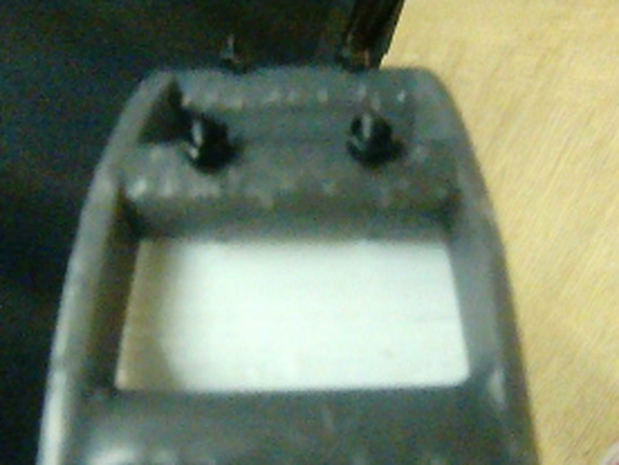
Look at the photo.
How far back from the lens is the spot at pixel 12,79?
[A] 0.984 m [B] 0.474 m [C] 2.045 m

[B] 0.474 m

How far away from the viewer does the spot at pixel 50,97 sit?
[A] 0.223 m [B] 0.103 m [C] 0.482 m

[C] 0.482 m

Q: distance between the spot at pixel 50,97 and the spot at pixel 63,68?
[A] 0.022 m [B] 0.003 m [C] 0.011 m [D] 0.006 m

[A] 0.022 m

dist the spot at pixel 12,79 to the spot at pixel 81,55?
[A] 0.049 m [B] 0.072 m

[A] 0.049 m

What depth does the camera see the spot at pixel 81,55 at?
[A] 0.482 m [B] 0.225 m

[A] 0.482 m

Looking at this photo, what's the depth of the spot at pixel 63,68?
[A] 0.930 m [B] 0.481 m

[B] 0.481 m

